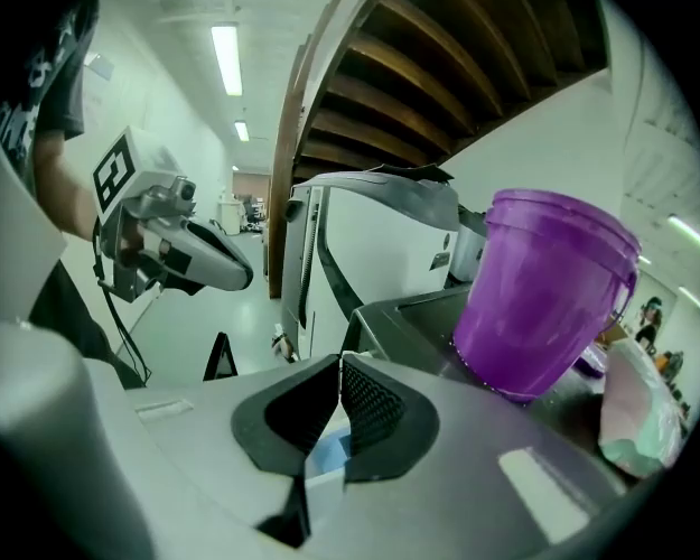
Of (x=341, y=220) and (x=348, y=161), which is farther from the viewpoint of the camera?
(x=348, y=161)

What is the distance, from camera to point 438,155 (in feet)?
4.024

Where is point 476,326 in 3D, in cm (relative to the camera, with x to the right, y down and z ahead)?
(12.7, 4.7, 14.6)

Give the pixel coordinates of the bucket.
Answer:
(543, 292)

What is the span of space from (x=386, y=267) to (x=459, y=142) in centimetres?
150.7

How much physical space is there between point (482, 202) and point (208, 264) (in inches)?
61.40

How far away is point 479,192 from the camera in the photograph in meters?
1.028

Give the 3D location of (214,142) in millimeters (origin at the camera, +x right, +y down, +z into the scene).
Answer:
(-2535, -2567, 2077)

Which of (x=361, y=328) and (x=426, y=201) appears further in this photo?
(x=426, y=201)

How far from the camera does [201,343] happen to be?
0.929 metres

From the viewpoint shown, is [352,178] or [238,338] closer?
[352,178]

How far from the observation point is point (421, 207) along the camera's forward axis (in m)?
0.378

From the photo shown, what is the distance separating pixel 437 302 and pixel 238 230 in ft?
14.502

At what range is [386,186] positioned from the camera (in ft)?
1.243

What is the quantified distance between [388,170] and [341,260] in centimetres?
32.5

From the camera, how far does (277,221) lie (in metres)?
1.278

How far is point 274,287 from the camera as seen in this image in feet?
5.039

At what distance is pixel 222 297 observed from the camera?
1.434 m
